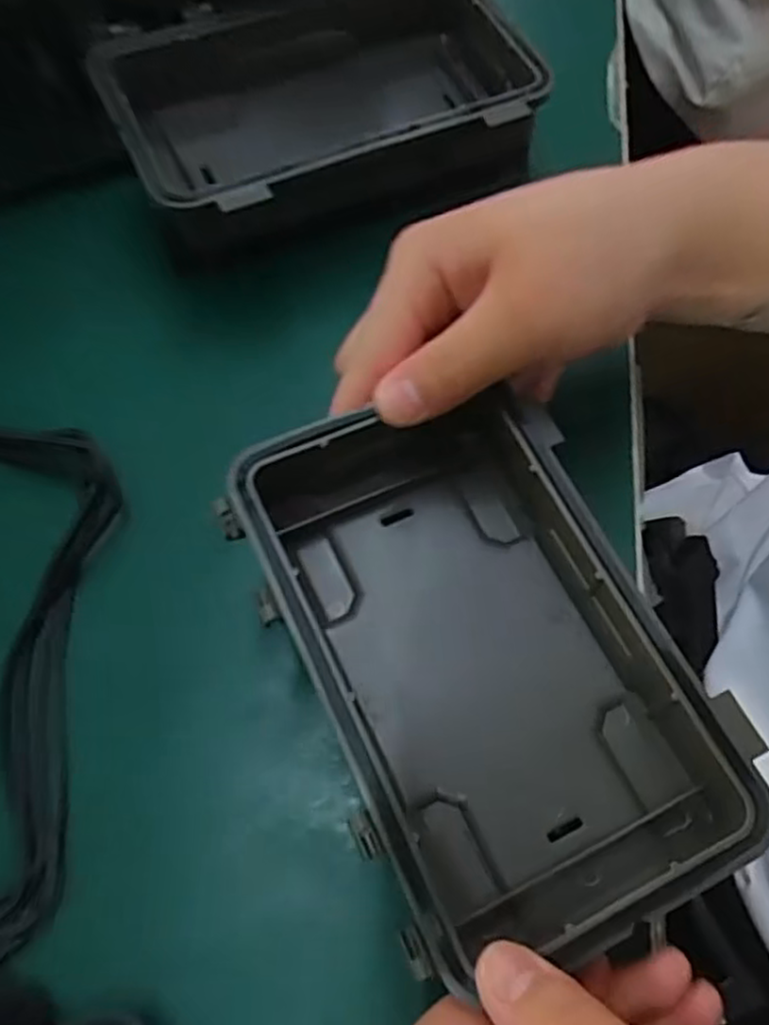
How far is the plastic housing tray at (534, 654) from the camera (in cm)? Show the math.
Edge pixels: (347, 415), (586, 965)
True size ≈ 18.4 cm
Size in pixels = sqrt((586 - 347)^2 + (965 - 415)^2) = 600 px
Focal length ≈ 710 px
Depth = focal length * true size / size in pixels = 710 * 18.4 / 600 = 21.8 cm
